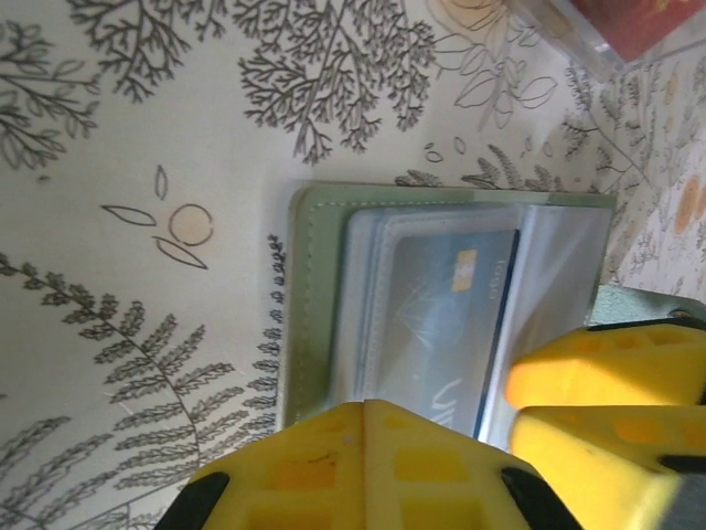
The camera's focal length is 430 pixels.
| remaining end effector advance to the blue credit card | 2.6cm. |
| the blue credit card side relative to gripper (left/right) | Right. |
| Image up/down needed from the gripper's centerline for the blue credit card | Up. |
